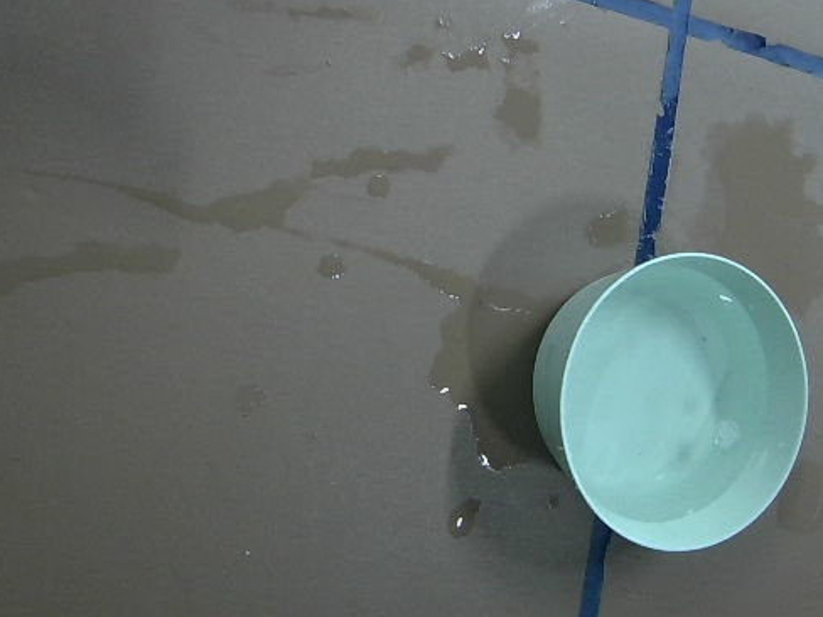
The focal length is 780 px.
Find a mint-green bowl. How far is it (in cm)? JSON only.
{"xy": [670, 376], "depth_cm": 35.3}
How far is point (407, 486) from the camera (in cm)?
32.2
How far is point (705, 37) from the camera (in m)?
0.37
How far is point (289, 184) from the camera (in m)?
0.31
